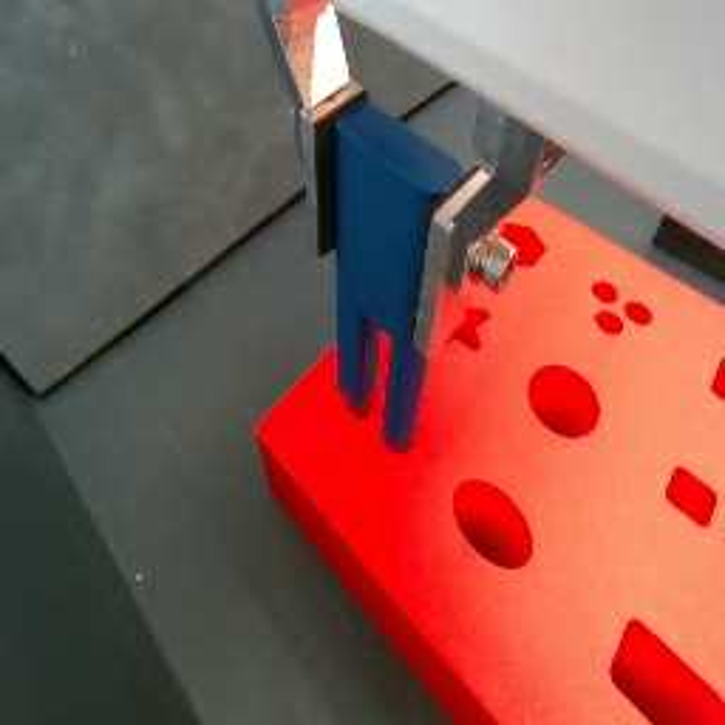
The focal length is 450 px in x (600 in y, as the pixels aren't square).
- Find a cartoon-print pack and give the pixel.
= No cartoon-print pack in view.
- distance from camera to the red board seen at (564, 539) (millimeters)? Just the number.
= 191
